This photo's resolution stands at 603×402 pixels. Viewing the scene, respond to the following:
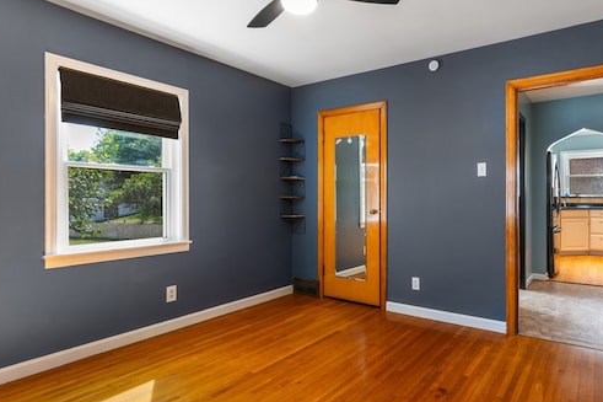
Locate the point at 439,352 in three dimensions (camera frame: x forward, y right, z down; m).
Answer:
(2.71, 1.04, 1.13)

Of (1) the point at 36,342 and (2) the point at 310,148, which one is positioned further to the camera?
(2) the point at 310,148

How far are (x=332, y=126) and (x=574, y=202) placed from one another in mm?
5728

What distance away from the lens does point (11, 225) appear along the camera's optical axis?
8.35ft

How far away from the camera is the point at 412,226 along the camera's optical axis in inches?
143

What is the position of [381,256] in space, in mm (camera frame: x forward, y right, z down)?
(3836, 844, 578)

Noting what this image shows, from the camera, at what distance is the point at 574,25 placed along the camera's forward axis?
272 centimetres

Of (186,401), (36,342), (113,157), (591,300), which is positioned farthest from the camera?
(591,300)

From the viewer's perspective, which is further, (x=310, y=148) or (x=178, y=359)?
(x=310, y=148)

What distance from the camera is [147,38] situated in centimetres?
325

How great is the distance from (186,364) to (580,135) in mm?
7670

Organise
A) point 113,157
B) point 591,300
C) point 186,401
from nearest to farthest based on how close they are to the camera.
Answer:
point 186,401, point 113,157, point 591,300

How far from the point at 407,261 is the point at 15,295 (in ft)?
10.1

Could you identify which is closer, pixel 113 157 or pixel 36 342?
pixel 36 342

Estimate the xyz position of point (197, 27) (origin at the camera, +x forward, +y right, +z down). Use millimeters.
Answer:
(3029, -806, -1360)

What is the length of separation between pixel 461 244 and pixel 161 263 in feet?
8.76

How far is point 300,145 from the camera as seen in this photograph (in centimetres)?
457

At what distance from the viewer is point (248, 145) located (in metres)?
4.09

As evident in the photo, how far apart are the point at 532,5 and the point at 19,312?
399cm

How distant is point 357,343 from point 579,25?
3023mm

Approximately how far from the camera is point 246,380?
94.8 inches

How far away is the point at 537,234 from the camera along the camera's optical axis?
5.00m

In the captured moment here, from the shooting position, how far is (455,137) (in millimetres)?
3359
